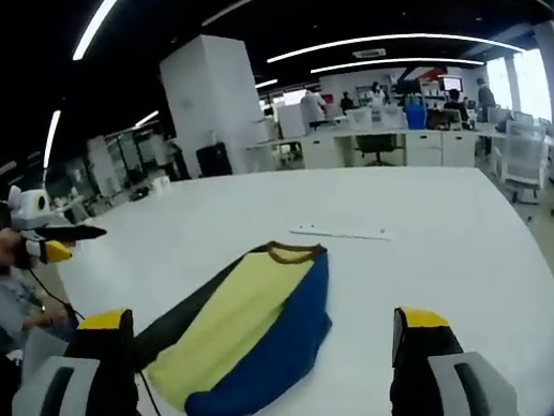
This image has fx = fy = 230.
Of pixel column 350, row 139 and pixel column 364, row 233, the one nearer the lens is pixel column 364, row 233.
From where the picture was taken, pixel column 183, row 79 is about 277 centimetres away.
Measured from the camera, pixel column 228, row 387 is 24 centimetres away.
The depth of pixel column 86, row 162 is 484 centimetres.
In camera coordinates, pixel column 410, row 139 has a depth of 191 centimetres.
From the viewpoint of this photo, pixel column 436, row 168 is 84 centimetres away.
